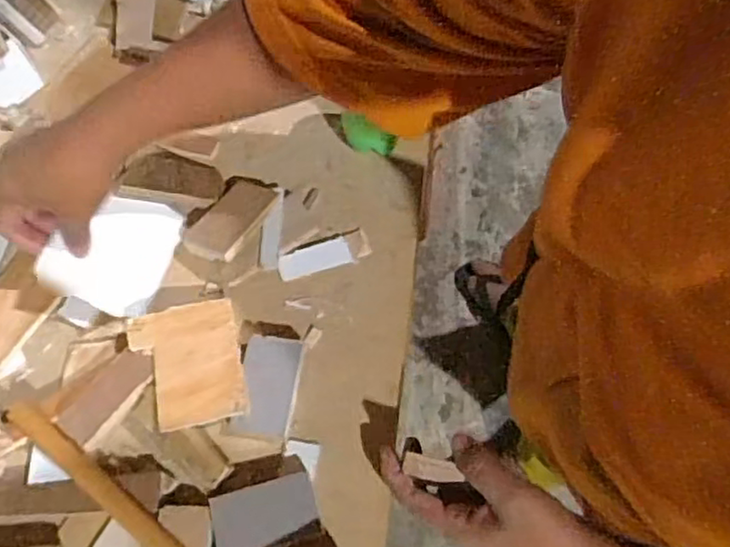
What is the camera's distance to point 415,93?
41.5 cm

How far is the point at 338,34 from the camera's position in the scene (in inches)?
14.73

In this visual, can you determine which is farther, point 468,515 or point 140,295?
point 140,295

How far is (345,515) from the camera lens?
0.479m

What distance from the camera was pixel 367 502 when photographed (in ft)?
1.595

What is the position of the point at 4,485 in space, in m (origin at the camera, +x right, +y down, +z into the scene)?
(-0.272, 0.160, 0.488)

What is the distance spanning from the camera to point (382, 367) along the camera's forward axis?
0.518 m

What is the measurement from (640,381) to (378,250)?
26.1cm

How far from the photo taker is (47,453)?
48.6 cm

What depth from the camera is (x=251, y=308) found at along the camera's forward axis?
537mm

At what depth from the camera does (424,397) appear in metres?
1.293

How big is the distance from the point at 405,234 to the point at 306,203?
0.305 ft

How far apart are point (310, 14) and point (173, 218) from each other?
261 millimetres

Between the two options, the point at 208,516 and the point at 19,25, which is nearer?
the point at 208,516

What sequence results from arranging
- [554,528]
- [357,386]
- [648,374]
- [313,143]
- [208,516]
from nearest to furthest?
[648,374] → [554,528] → [208,516] → [357,386] → [313,143]

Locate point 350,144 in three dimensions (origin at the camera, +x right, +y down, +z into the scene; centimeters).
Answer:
(-1.4, -11.9, 59.5)

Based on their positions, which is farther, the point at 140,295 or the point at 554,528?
the point at 140,295

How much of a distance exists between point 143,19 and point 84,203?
0.307 metres

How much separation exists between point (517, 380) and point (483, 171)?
1000 millimetres

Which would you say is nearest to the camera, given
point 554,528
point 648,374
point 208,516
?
point 648,374

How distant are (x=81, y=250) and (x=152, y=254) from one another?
0.198 feet

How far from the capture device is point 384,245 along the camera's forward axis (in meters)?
0.552

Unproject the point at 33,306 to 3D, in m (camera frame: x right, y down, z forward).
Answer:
(-0.281, 0.028, 0.547)
